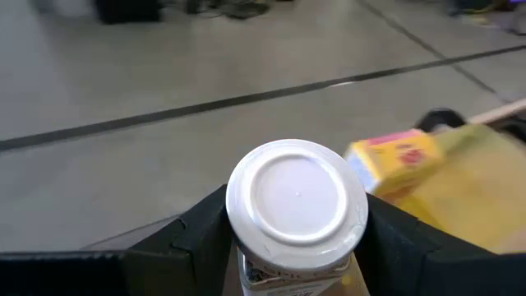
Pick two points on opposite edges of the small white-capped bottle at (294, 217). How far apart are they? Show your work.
Actual size ≈ 4.3 cm
Edges: (228, 217), (367, 217)
Apparent size = 367 - 228 = 139 px
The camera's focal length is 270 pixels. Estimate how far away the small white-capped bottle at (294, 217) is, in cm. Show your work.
Depth = focal length · actual size / apparent size = 270 · 4.3 / 139 = 8.4 cm
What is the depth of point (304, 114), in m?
1.747
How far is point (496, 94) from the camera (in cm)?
225.0
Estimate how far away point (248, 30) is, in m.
2.370
